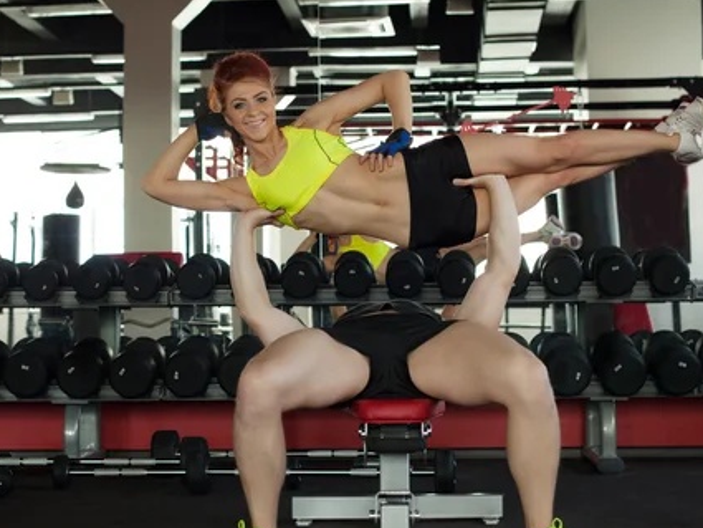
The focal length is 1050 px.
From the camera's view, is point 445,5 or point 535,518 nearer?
point 535,518

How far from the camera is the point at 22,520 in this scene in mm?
3496

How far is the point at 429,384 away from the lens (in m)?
2.62

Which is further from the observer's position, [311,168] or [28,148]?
[28,148]

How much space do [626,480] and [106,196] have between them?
8.71ft

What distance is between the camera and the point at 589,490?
396 cm

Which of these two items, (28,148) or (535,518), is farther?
(28,148)

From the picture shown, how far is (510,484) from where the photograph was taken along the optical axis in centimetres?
413

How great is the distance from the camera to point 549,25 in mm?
4927

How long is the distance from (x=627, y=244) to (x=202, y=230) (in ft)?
6.52

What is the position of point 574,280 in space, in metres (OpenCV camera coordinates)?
(0.90, 0.07, 4.26)

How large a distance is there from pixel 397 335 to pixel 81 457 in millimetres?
2228

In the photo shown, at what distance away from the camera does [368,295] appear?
432 centimetres

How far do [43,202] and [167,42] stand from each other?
0.96 meters

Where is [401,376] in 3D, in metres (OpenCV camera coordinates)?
(0.12, 0.28, 2.65)

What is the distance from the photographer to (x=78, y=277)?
14.4 ft

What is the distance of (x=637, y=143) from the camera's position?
9.16 feet

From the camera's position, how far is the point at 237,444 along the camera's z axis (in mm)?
2562

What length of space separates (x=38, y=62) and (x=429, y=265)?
2.20m

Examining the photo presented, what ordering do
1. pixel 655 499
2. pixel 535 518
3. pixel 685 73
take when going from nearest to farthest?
1. pixel 535 518
2. pixel 655 499
3. pixel 685 73

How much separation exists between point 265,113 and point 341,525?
1374mm

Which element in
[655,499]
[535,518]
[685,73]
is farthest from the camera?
[685,73]

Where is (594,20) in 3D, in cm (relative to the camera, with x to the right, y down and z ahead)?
(113, -113, 489)
